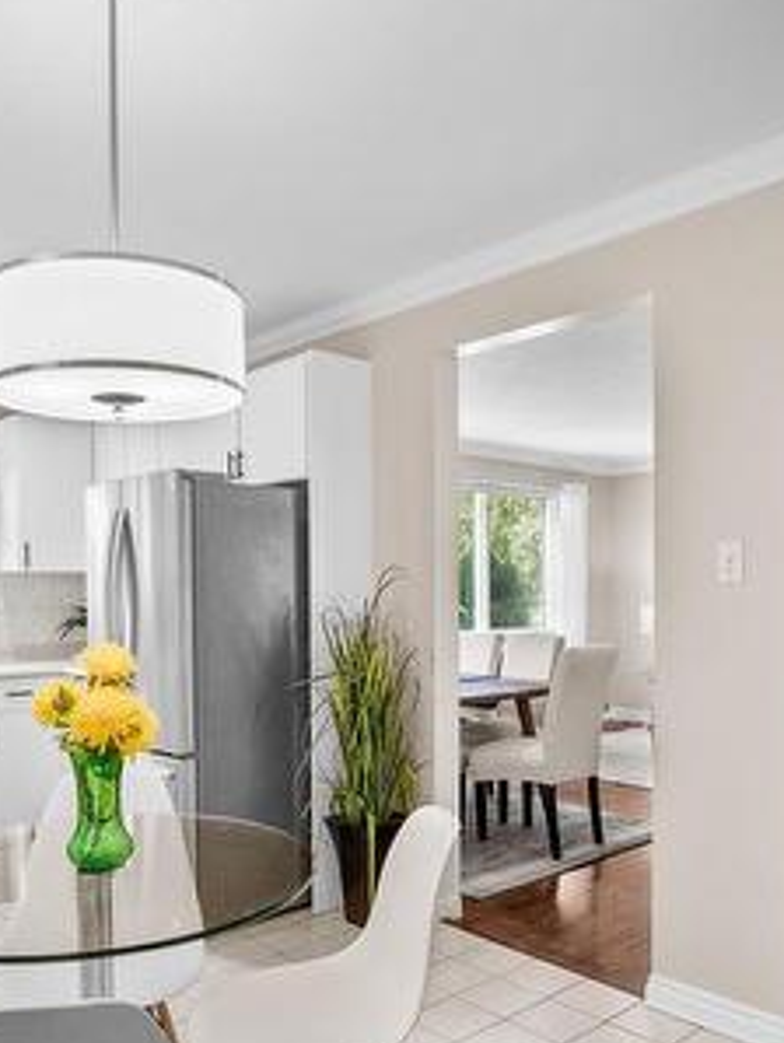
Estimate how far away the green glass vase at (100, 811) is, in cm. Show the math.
Edge pixels: (102, 751), (98, 874)
True span ≈ 24.9 cm
Apparent span = √((102 − 98)² + (874 − 751)²) = 123 px
Focal length ≈ 930 px
Depth = focal length × true span ÷ apparent span = 930 × 24.9 ÷ 123 = 188.3 cm
